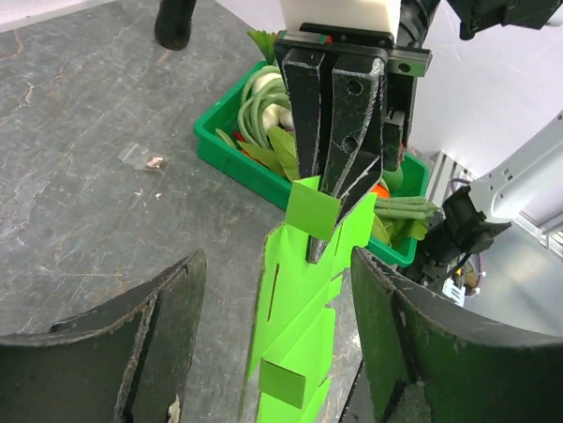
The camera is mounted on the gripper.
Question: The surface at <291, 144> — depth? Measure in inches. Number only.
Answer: 19.1

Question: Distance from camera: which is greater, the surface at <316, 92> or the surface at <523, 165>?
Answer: surface at <523, 165>

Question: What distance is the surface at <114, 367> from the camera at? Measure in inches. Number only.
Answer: 2.7

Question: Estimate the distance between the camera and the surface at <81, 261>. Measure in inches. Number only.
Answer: 16.3

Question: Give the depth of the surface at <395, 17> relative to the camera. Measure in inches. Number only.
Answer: 6.8

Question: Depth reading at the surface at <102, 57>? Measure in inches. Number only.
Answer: 23.4

